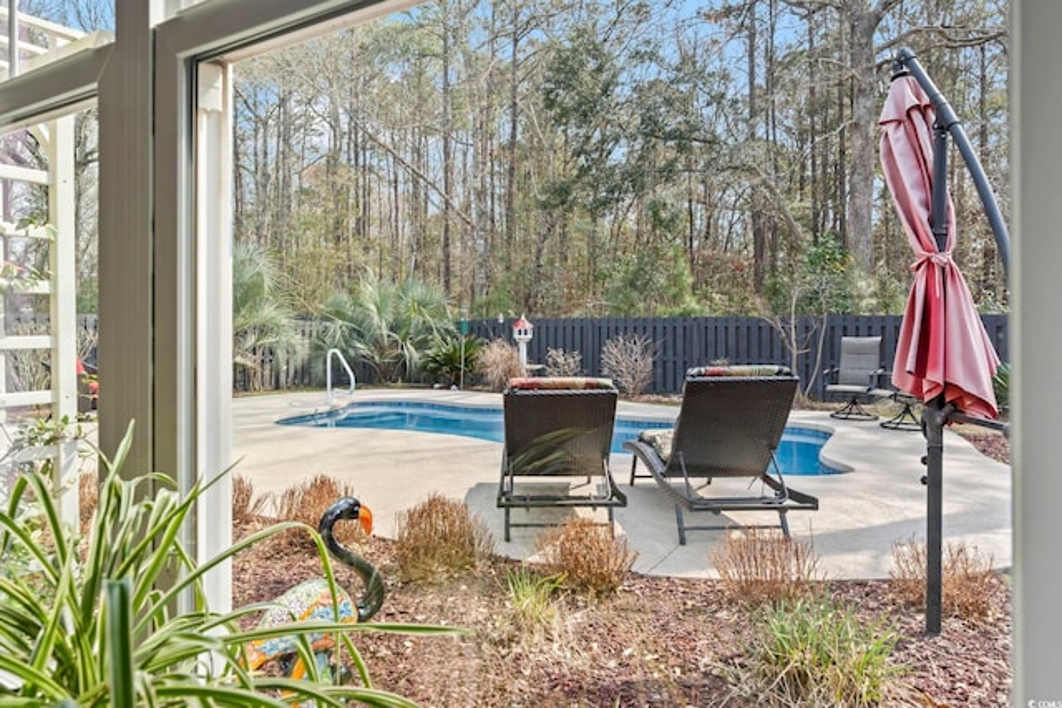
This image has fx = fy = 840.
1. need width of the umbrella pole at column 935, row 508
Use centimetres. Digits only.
6.9
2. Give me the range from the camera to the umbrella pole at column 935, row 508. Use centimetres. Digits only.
345.1
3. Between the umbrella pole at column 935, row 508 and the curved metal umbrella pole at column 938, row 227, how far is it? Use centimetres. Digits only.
115.4
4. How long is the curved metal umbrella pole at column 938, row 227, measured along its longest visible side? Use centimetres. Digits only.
238.2
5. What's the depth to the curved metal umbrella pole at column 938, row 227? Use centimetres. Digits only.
345.9
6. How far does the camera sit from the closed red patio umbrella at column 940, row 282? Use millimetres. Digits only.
3455
